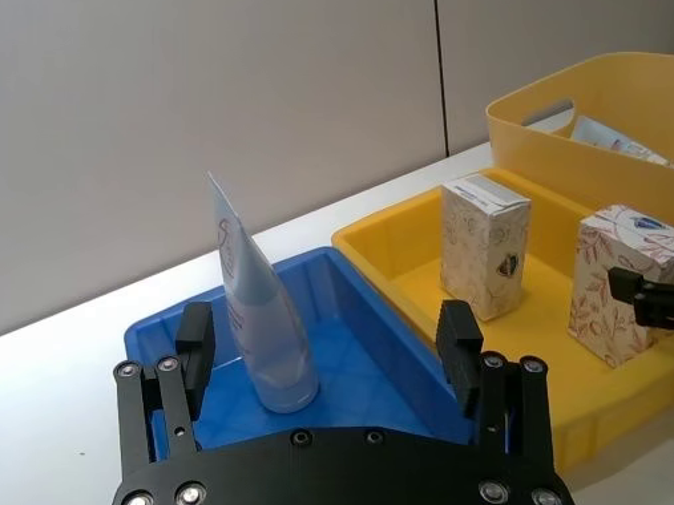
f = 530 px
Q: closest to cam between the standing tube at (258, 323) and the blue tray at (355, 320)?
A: the standing tube
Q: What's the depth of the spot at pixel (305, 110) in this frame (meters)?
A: approximately 0.552 meters
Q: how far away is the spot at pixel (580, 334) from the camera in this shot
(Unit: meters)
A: approximately 0.383 meters
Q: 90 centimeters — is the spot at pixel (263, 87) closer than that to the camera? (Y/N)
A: Y
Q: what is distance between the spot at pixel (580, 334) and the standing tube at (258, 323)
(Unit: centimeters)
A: approximately 23.1 centimeters
